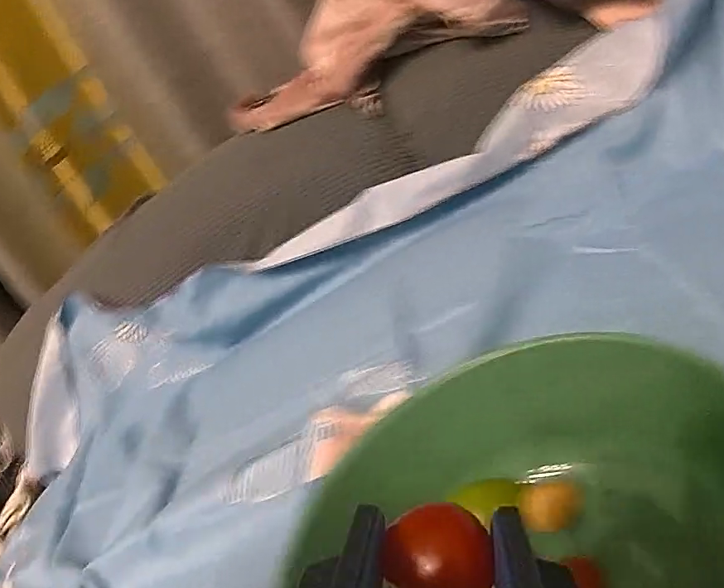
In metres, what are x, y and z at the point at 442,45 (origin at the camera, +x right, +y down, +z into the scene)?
(0.082, -0.297, 0.546)

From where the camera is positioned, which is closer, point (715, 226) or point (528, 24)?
point (715, 226)

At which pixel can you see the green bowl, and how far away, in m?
(714, 433), 0.155 m

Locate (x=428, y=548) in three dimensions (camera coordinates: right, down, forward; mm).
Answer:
(14, 57, 104)

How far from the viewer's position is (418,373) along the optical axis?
0.355 metres

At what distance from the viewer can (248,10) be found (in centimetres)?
87.5

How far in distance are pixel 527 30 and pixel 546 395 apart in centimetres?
47.9

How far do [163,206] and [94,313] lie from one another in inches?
6.45

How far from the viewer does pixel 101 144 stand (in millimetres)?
951

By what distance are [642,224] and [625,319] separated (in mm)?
118

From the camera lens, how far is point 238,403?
0.478 m

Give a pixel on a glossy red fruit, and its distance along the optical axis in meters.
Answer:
(438, 571), 0.101 meters

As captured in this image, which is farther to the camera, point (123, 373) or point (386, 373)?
point (123, 373)

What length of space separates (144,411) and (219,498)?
29.0cm

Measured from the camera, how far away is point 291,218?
0.582 m

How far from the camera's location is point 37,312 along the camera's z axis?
0.707 m

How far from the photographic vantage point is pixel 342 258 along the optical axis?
0.578m

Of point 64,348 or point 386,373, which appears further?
point 64,348

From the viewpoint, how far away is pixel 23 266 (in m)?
0.941
